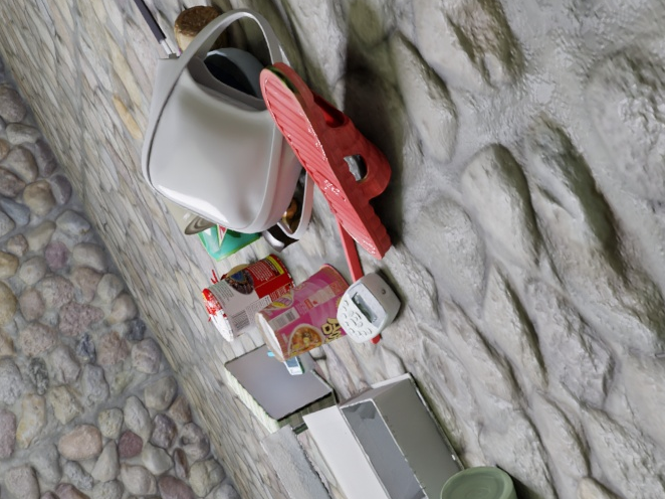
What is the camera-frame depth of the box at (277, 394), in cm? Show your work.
Edge pixels: (242, 354), (298, 420)
Real span parallel to the image plane ≈ 14.0 cm
Span in the image = √((298 − 242)² + (420 − 354)²) = 87 px
Focal length ≈ 920 px
Depth = focal length × real span ÷ span in the image = 920 × 14.0 ÷ 87 = 148.0 cm
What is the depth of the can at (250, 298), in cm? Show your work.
Edge pixels: (208, 319), (281, 258)
Real span parallel to the image plane ≈ 13.8 cm
Span in the image = √((281 − 208)² + (319 − 258)²) = 95 px
Depth = focal length × real span ÷ span in the image = 920 × 13.8 ÷ 95 = 133.6 cm
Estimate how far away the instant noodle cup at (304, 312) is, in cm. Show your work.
Edge pixels: (267, 345), (348, 285)
Real span parallel to the image plane ≈ 12.6 cm
Span in the image = √((348 − 267)² + (345 − 285)²) = 101 px
Depth = focal length × real span ÷ span in the image = 920 × 12.6 ÷ 101 = 114.8 cm
